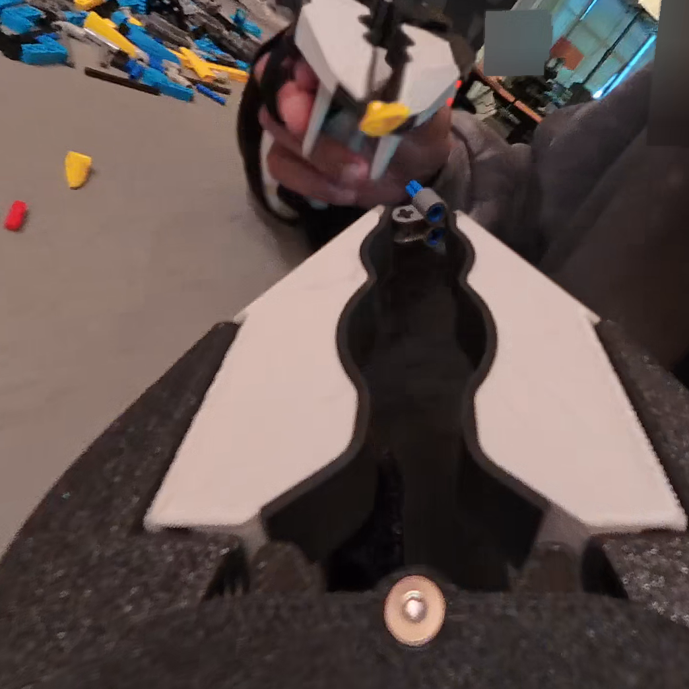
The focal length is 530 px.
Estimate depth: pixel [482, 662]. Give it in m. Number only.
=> 0.052
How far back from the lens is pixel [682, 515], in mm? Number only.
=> 63
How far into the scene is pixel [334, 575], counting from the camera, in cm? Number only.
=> 18.8
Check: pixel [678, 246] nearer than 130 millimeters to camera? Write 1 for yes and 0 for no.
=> 0
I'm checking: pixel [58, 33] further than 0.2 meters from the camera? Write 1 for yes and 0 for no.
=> 1
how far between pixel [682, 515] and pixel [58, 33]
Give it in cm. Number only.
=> 43.0
